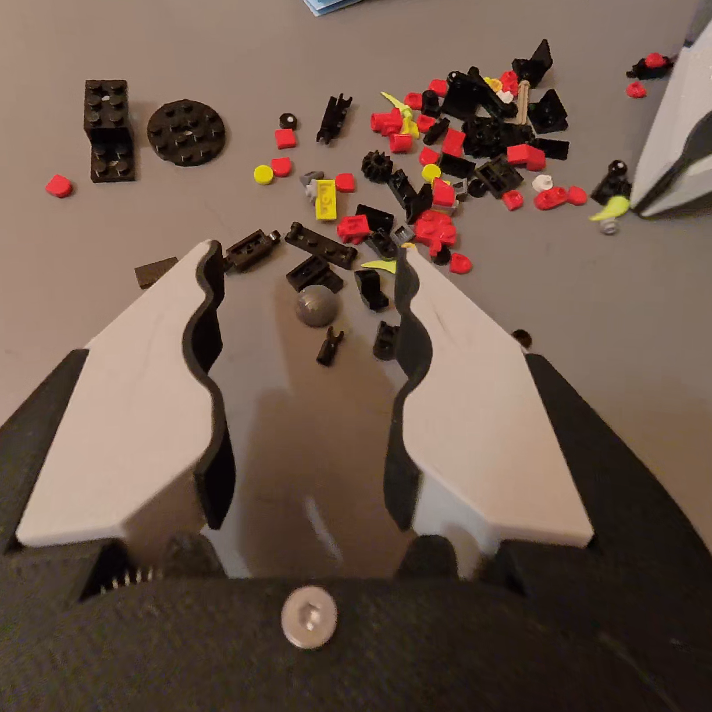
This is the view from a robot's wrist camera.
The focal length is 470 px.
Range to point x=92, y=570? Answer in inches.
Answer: 2.3 inches.
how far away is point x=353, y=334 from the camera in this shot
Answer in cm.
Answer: 18.0 centimetres.
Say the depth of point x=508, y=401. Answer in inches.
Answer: 3.4 inches.
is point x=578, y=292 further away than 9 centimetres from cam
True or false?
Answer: True.
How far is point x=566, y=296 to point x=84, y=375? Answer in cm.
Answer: 18.4 centimetres.
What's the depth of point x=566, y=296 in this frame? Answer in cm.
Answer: 20.3 centimetres.
